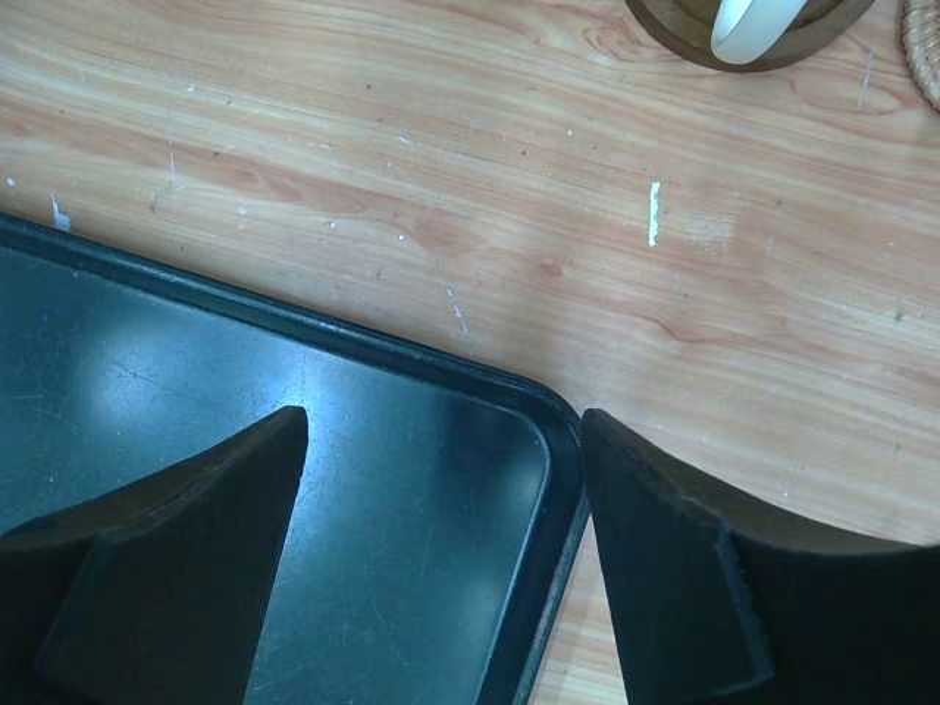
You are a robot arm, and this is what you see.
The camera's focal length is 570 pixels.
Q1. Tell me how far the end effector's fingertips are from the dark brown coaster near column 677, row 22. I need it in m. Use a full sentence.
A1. The separation between the fingertips and the dark brown coaster near column 677, row 22 measures 0.187 m.

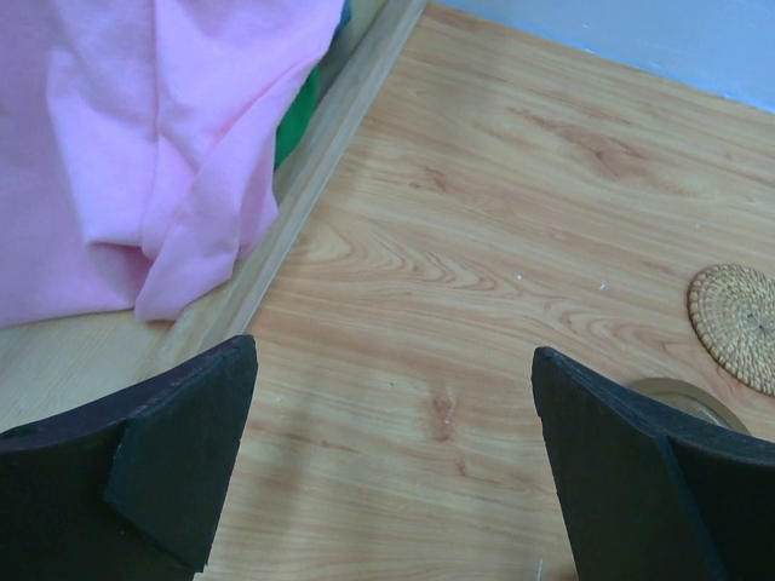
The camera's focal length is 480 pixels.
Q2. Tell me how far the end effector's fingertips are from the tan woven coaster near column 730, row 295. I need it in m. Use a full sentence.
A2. The separation between the fingertips and the tan woven coaster near column 730, row 295 measures 0.327 m.

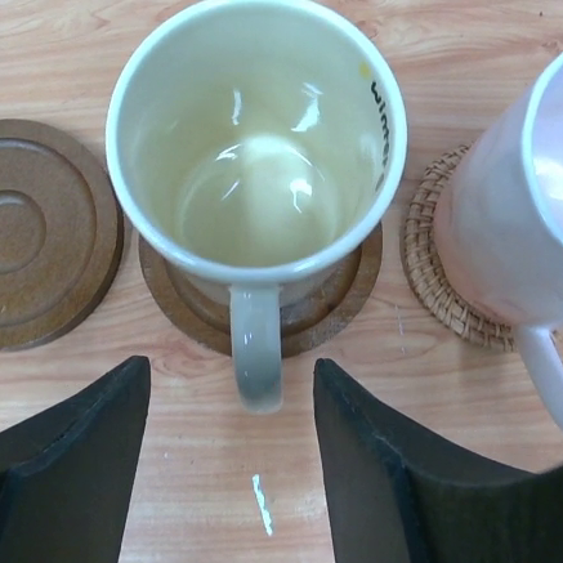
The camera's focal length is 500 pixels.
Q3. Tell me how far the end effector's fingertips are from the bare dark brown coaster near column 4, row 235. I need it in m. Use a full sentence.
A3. The separation between the fingertips and the bare dark brown coaster near column 4, row 235 measures 0.147 m.

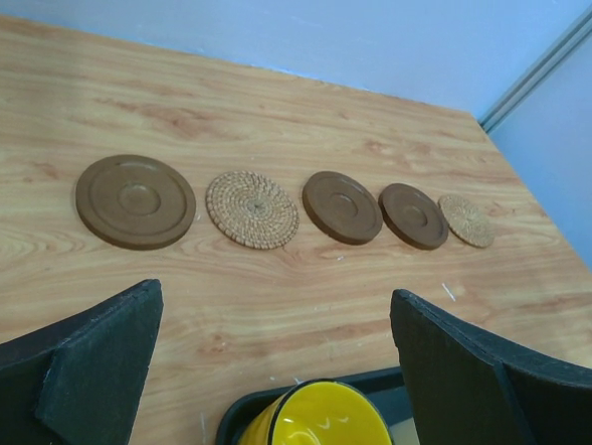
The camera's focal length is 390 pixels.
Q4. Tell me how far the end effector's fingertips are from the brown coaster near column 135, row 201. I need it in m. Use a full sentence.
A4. The separation between the fingertips and the brown coaster near column 135, row 201 measures 0.269 m.

